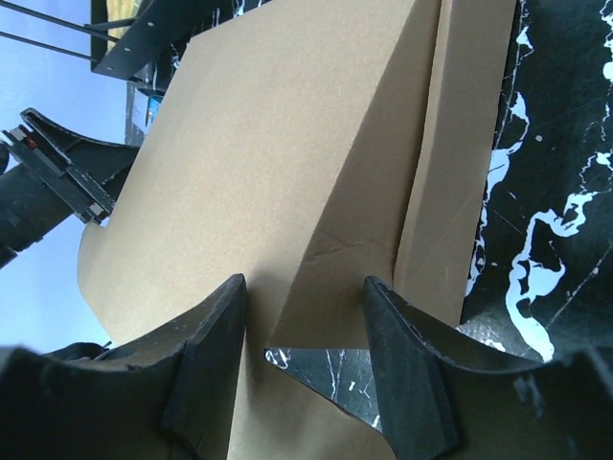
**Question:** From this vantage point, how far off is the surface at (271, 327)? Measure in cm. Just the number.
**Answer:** 13.3

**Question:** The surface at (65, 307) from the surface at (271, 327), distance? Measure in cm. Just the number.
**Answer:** 74.9

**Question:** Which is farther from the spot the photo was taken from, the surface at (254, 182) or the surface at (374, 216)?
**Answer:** surface at (254, 182)

